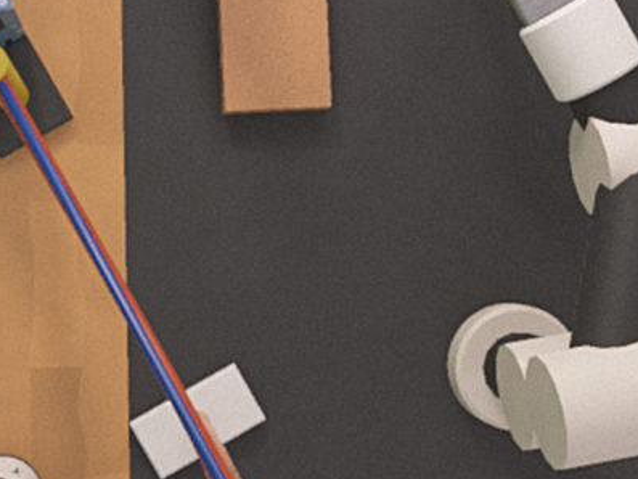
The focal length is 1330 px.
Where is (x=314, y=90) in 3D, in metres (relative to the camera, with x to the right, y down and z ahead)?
(-0.004, -0.128, 1.154)

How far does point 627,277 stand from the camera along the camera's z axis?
99.3 cm

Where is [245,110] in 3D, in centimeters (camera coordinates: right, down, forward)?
(-6.3, -11.1, 114.5)

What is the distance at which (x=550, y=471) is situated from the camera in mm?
1220

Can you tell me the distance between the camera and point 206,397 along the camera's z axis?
115.4 cm

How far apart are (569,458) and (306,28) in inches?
17.04

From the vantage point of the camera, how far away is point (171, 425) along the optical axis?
3.771 ft

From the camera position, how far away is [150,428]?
1.147 meters

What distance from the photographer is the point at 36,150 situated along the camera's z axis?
0.893 metres

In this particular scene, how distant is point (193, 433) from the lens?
0.792 m

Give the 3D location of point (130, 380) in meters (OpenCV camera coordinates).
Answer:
(-0.164, 0.124, 1.160)

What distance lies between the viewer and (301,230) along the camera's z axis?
3.877 feet

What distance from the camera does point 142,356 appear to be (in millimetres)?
1161
